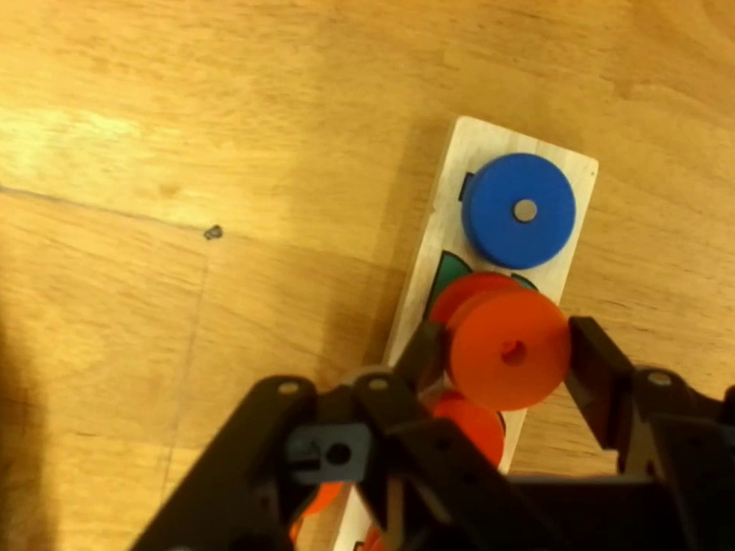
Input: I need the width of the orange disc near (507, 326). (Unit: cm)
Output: roughly 3.4 cm
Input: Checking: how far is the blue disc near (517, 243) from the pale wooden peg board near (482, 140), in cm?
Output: roughly 3.7 cm
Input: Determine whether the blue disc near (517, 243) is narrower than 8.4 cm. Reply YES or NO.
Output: YES
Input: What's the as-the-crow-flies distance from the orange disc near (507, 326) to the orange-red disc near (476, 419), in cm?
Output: roughly 4.3 cm
